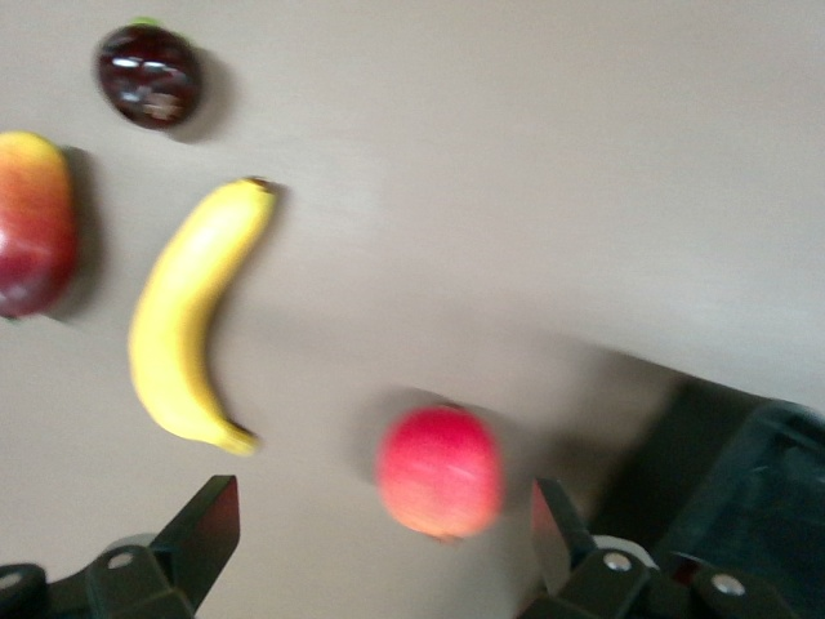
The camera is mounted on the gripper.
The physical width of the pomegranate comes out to 0.08 m.
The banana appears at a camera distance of 0.33 m.
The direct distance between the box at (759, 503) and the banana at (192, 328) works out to 0.40 m.
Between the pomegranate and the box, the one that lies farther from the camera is the box.
